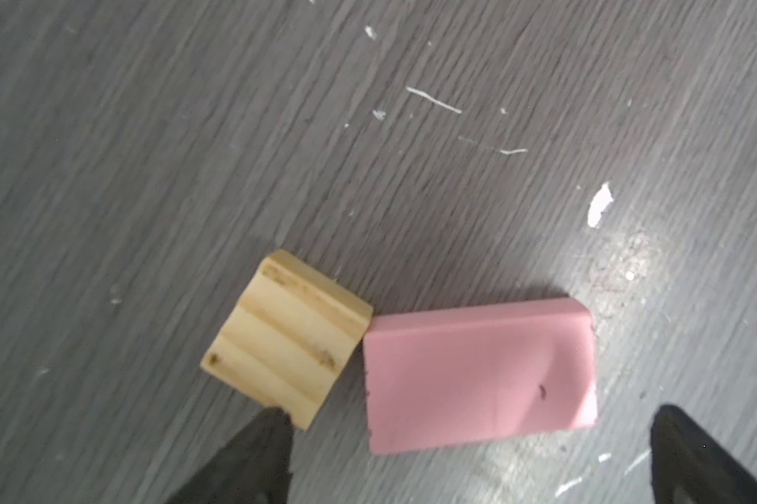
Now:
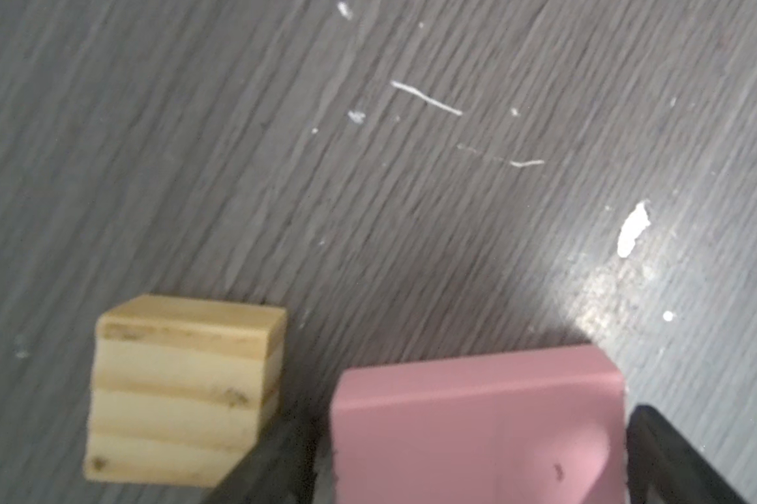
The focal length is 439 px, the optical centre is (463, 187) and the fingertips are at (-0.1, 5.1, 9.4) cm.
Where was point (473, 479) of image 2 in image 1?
[471, 395]
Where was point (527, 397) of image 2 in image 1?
[514, 329]
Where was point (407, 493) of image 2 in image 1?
[420, 405]
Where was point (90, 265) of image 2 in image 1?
[171, 230]
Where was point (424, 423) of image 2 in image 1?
[434, 349]
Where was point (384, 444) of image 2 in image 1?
[404, 366]
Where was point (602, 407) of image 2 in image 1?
[577, 344]
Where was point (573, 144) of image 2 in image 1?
[550, 136]
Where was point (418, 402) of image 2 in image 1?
[429, 332]
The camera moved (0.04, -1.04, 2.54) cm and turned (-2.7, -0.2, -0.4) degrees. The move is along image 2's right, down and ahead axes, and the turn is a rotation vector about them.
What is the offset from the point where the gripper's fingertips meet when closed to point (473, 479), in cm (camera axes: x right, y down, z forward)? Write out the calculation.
In image 1: (471, 395)
Lens distortion: small
With the camera's turn undone = (471, 395) rotated by (2.7, 0.2, 0.4) degrees = (471, 370)
Shift in y = 370 - 479 = -109 px
Pixels from centre = 370 - 187 = 183 px
Depth = (focal length * move down - pixels from centre * move ahead) / shift = (439 * (-1.04) - 183 * 2.54) / (-109) = (-456.56 - 464.82) / (-109) = -921.38 / (-109) = 8.5 cm
Right of the camera: about 0.2 cm
Down from the camera: about 5.3 cm
From the fingertips = (right, down, depth) - fingertips = (0.2, 5.3, 8.5) - (-0.1, 5.1, 9.4) = (0.3, 0.2, -0.9) cm
If I closed now, would that point be between the fingertips? yes
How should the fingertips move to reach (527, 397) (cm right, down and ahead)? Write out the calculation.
In image 1: (514, 329)
Lens distortion: small
With the camera's turn undone = (514, 329) rotated by (2.7, 0.2, 0.4) degrees = (514, 307)
Shift in y = 307 - 397 = -90 px
Pixels from centre = 307 - 187 = 120 px
Depth = (focal length * move down - pixels from centre * move ahead) / shift = (439 * (-1.04) - 120 * 2.54) / (-90) = (-456.56 - 304.8) / (-90) = -761.36 / (-90) = 8.5 cm
Right of the camera: about 1.2 cm
Down from the camera: about 3.8 cm
From the fingertips = (right, down, depth) - fingertips = (1.2, 3.8, 8.5) - (-0.1, 5.1, 9.4) = (1.3, -1.3, -0.9) cm
If I closed now, would that point be between the fingertips? maybe
